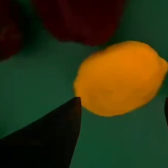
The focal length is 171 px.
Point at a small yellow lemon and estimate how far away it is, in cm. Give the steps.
Location: (120, 79)
Edge pixels: (106, 48), (136, 109)
Apparent size = sqrt((136 - 106)^2 + (109 - 48)^2) = 68 px
Physical size: about 4.8 cm
Distance = focal length * physical size / apparent size = 171 * 4.8 / 68 = 12.1 cm
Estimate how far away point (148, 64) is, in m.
0.114
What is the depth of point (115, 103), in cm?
11.9
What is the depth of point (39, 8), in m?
0.110
